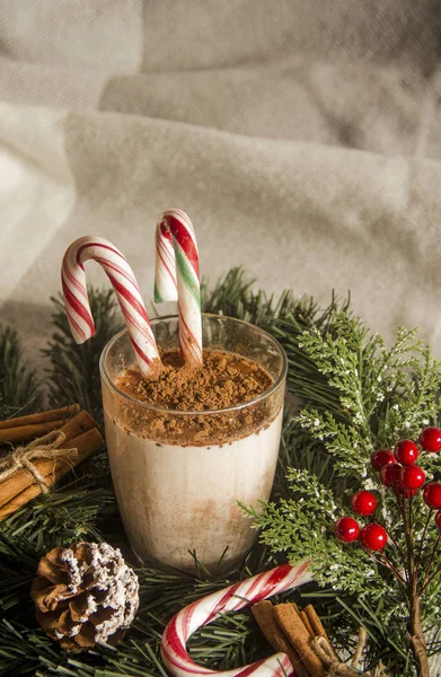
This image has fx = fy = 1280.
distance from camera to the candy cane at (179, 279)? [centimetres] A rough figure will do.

58 cm

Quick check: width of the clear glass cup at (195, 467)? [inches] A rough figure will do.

3 in

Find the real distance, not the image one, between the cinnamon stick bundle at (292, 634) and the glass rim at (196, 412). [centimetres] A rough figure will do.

10 cm

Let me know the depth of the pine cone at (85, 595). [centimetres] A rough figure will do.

53 cm

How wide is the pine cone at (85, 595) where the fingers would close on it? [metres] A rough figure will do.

0.04 m

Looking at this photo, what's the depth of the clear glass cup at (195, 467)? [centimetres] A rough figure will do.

56 cm

